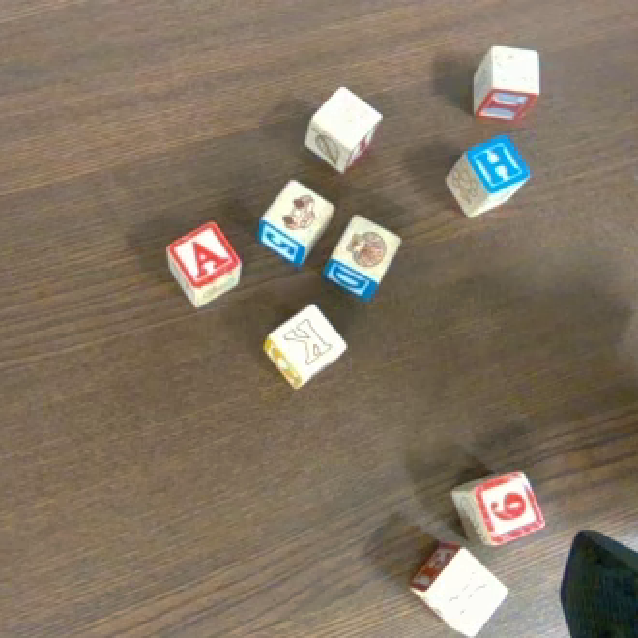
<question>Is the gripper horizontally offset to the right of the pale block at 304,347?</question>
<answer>No.</answer>
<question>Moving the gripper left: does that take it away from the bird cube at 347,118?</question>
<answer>Yes.</answer>
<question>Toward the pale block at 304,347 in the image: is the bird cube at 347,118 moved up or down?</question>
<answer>Down.</answer>
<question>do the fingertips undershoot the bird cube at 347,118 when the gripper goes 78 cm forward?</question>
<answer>No.</answer>
